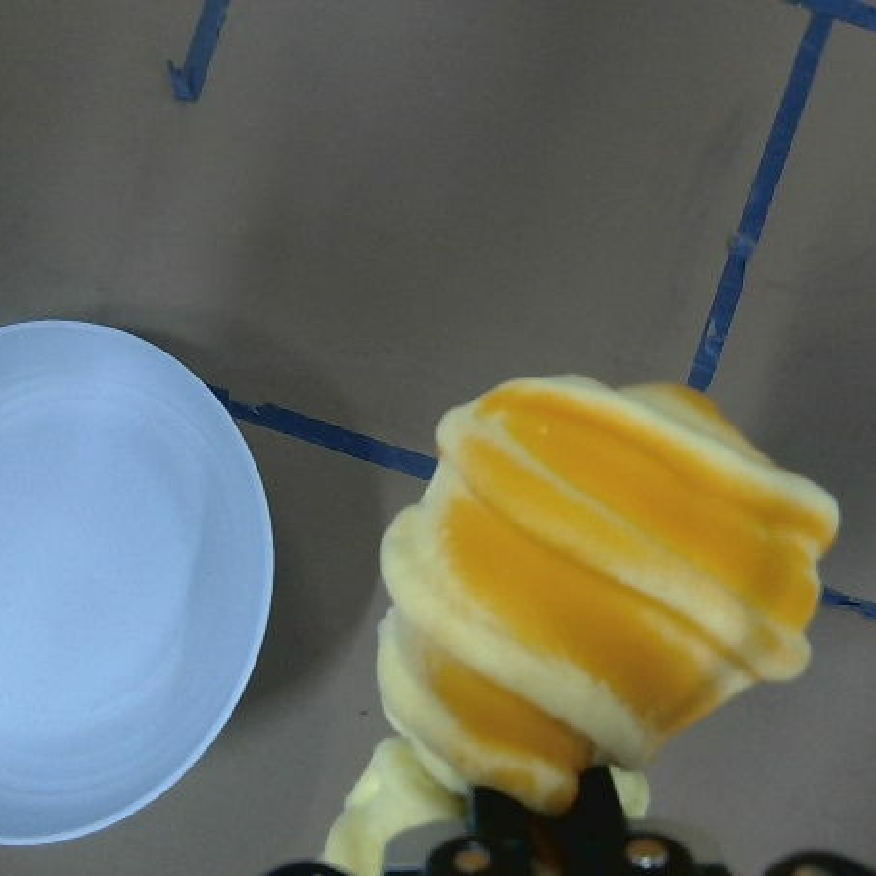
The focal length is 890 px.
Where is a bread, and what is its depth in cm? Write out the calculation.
Location: (608, 579)
Opposite edges: (388, 612), (756, 683)
Size in the image = √((756 - 388)² + (683 - 612)²) = 375 px
True size ≈ 6.8 cm
Distance = focal length × true size / size in the image = 890 × 6.8 / 375 = 16.1 cm
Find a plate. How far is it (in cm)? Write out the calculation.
Location: (43, 579)
Opposite edges: (61, 321), (61, 840)
Size in the image = 840 - 321 = 519 px
True size ≈ 20.4 cm
Distance = focal length × true size / size in the image = 890 × 20.4 / 519 = 35.0 cm
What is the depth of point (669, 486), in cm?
16.7
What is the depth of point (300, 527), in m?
0.382
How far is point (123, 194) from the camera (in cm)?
37.5
